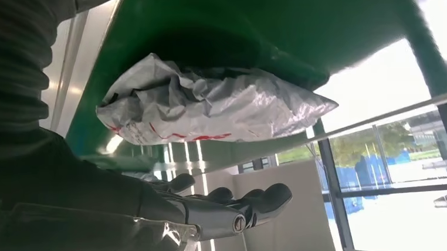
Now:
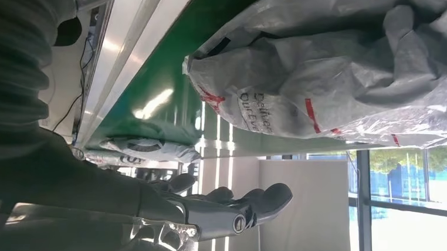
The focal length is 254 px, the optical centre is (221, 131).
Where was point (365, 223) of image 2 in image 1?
[341, 216]
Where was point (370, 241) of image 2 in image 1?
[350, 232]
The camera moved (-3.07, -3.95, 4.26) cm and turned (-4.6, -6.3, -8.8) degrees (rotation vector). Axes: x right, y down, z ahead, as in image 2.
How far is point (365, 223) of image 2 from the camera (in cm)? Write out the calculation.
In image 1: (341, 216)
Lens distortion: small
Corrected for the turn = (341, 216) rotated by (4.6, 6.3, 8.8) degrees = (360, 218)
Shift in x = 360 − 365 = -5 px, too small to triangulate
Depth ≈ 286.7 cm
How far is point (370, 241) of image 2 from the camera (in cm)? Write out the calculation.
In image 1: (350, 232)
Lens distortion: small
Corrected for the turn = (350, 232) rotated by (4.6, 6.3, 8.8) degrees = (366, 235)
Shift in y = 235 − 241 = -6 px, too small to triangulate
Depth ≈ 282.3 cm
